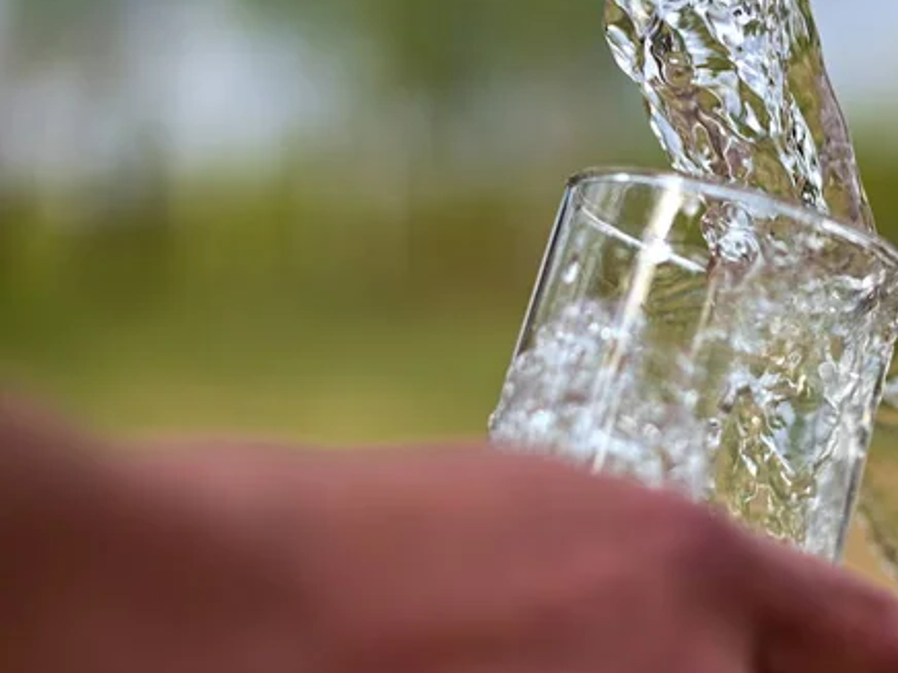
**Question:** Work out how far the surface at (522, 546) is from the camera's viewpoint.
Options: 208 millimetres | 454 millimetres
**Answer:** 454 millimetres

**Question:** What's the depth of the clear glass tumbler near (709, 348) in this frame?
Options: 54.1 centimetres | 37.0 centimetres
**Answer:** 54.1 centimetres

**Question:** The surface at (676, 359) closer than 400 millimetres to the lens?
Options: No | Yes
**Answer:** No

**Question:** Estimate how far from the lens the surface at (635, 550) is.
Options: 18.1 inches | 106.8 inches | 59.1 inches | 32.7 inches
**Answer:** 18.1 inches

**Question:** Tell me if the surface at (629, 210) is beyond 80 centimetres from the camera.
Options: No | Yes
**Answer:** No

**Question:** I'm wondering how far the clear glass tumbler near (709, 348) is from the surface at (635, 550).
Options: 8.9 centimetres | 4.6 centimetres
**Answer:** 8.9 centimetres

